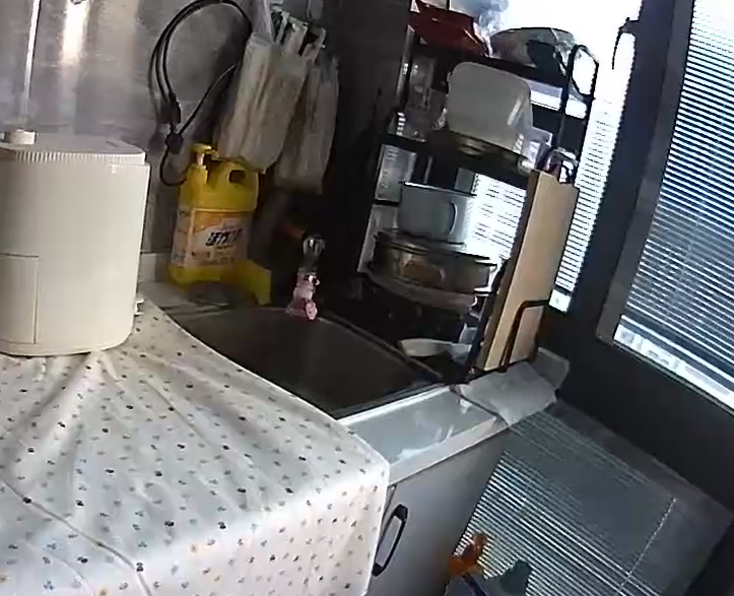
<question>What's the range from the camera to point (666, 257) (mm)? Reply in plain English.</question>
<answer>961 millimeters or so.</answer>
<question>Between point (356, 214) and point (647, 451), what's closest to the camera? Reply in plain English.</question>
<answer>Point (647, 451) is nearer.</answer>
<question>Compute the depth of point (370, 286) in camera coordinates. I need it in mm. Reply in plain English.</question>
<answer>1076 millimeters.</answer>
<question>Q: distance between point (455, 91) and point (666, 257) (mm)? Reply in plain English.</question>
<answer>~427 millimeters</answer>
